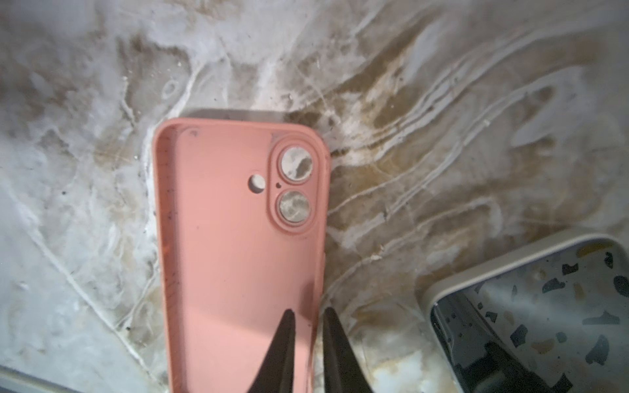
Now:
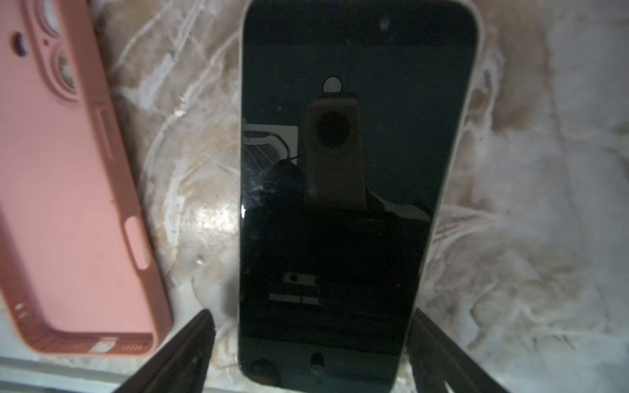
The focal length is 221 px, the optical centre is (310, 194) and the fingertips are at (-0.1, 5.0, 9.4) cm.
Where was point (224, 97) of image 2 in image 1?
[421, 254]
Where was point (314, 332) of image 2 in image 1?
out of view
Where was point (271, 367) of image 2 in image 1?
out of view
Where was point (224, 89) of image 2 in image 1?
[422, 248]
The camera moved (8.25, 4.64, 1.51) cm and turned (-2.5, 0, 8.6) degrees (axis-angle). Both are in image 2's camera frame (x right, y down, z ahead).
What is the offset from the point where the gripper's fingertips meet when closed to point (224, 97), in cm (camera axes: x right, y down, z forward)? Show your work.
In image 1: (421, 254)
Lens distortion: small
Without the rotation = (421, 254) rotated by (2.5, 0, -8.6) degrees = (427, 227)
Parallax in x = 427 - 224 = 203 px
Pixels from centre = 427 - 310 = 117 px
Depth = (focal length · move right - pixels from centre · move ahead) / parallax = (221 · 8.25 - 117 · 1.51) / 203 = (1823.25 - 176.67) / 203 = 1646.58 / 203 = 8.1 cm
Right of the camera ≈ -3.2 cm
Down from the camera ≈ -3.4 cm
Offset = (right, down, depth) - fingertips = (-3.2, -3.4, 8.1) - (-0.1, 5.0, 9.4) = (-3.1, -8.4, -1.3) cm
Is that point where the fingertips would close? no
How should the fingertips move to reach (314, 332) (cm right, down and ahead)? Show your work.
In image 1: out of view, so can't triangulate
Depth by eye ≈ 8.9 cm
Right of the camera ≈ 0.2 cm
Down from the camera ≈ 5.2 cm
Offset = (right, down, depth) - fingertips = (0.2, 5.2, 8.9) - (-0.1, 5.0, 9.4) = (0.3, 0.2, -0.5) cm
Is that point where the fingertips would close? yes
